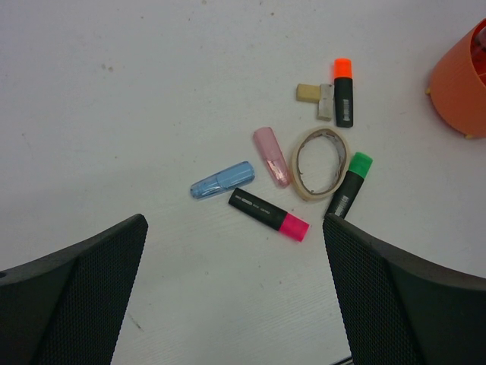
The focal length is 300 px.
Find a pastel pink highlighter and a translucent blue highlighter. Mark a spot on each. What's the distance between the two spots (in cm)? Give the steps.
Pastel pink highlighter: at (263, 137), depth ~ 39.8 cm
Translucent blue highlighter: at (238, 175), depth ~ 38.0 cm
Difference across the image ~ 6.1 cm
Depth difference = 39.8 - 38.0 = 1.8 cm
Distance = sqrt(difference across the image**2 + depth difference**2) = sqrt(6.1**2 + 1.8**2) = 6.4 cm
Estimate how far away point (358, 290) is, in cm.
10.4
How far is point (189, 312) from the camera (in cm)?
34.7
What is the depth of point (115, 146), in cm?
38.8
